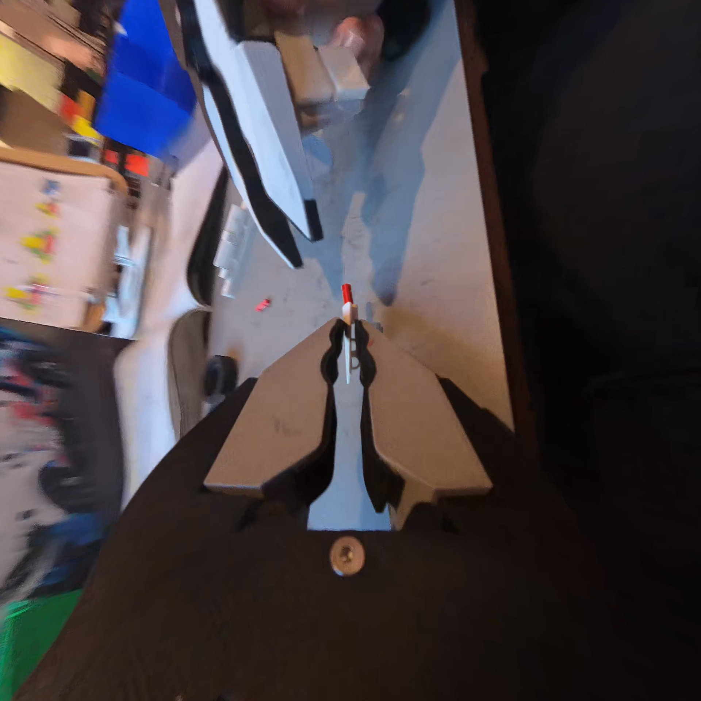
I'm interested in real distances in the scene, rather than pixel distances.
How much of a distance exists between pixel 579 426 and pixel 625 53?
21.6cm

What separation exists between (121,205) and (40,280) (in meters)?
0.178

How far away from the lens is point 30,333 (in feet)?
1.183

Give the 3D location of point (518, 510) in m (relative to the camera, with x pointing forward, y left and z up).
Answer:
(0.060, -0.034, -0.033)

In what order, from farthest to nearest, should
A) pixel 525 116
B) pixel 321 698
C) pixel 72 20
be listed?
pixel 72 20 > pixel 525 116 > pixel 321 698

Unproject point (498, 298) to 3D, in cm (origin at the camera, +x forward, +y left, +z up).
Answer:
(11.9, -6.0, 2.1)

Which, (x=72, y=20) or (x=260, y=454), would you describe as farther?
(x=72, y=20)

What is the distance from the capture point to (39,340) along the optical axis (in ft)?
1.200

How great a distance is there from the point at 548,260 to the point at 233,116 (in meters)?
0.204

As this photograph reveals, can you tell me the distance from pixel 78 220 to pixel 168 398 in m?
0.444

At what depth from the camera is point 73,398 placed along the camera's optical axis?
1.256 feet

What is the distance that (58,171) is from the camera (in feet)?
1.670

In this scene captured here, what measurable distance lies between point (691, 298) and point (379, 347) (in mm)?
163

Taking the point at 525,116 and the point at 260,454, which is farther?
the point at 525,116

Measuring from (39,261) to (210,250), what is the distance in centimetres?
34.4

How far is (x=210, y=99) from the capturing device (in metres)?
0.146

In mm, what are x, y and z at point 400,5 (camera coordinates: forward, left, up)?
(168, -29, 197)

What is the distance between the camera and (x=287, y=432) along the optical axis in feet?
0.252

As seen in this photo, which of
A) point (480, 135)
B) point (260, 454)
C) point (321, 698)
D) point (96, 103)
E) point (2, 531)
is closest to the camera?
point (321, 698)

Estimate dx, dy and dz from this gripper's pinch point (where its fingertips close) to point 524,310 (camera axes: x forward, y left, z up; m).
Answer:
(0.061, -0.127, 0.014)

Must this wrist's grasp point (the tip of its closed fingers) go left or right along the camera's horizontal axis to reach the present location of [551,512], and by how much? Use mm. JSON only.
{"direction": "right", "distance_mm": 41}

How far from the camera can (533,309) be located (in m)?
0.208

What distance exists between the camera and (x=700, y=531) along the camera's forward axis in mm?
134

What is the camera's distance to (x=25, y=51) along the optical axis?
3687 mm

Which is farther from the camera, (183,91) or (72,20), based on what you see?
(72,20)

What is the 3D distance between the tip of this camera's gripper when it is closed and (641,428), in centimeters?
16.5

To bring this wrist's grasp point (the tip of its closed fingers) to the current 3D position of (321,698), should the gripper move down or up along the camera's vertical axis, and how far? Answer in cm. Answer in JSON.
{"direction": "down", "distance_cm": 5.9}
